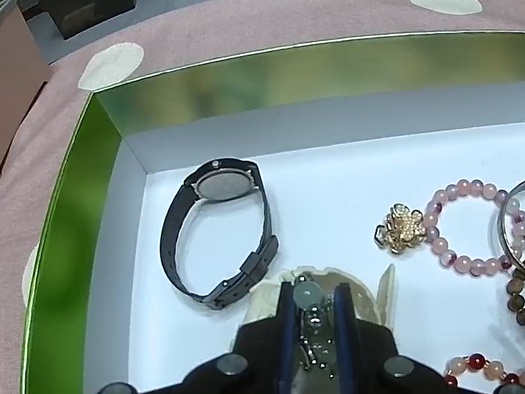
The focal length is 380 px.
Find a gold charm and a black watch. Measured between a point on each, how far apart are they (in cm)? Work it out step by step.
Gold charm: at (402, 230), depth ≈ 17.3 cm
Black watch: at (226, 178), depth ≈ 18.6 cm
Difference in the image plane ≈ 9.0 cm
Depth difference = 18.6 - 17.3 = 1.3 cm
Total distance = √(difference in the image plane² + depth difference²) = √(9.0² + 1.3²) = 9.1 cm
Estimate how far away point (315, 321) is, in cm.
11.1
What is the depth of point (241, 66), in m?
0.166
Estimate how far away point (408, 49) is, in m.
0.166
